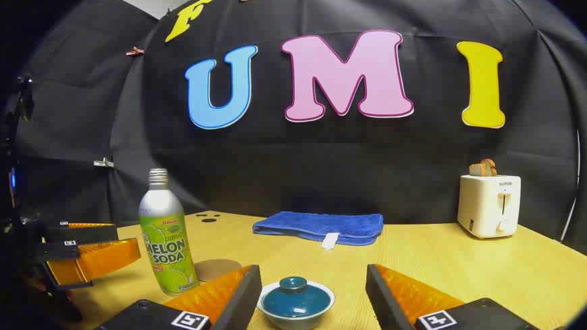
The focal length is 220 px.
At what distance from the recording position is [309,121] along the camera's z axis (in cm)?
65.6

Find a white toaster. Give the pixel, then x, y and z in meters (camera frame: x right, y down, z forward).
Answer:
[489, 203], at (0.433, 0.093, 0.325)

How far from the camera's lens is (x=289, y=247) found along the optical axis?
1.583ft

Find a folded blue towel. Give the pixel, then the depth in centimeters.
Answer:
(319,226), 59.4 centimeters

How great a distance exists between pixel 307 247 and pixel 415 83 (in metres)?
0.585

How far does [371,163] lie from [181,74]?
0.909 meters

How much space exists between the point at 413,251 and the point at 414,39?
2.203ft

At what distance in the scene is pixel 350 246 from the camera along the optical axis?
464 millimetres

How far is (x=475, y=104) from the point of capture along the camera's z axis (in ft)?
1.404

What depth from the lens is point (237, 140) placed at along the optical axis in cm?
76.6

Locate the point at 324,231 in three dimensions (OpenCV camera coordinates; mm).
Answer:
(80, 201, 544)

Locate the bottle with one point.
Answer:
(167,237)

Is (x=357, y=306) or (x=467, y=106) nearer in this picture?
(x=357, y=306)

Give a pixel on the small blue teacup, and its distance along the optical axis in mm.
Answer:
(294, 307), 164 mm

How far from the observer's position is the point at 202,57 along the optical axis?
76.2 centimetres

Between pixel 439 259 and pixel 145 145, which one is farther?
pixel 145 145

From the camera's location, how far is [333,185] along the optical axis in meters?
0.671

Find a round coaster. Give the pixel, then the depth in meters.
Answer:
[217,269], 0.328 meters

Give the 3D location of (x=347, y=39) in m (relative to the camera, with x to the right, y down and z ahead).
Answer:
(0.155, -0.451, 0.558)

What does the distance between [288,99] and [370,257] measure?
0.564 m

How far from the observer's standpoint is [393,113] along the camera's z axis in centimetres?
55.2

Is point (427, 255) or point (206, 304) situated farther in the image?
point (427, 255)
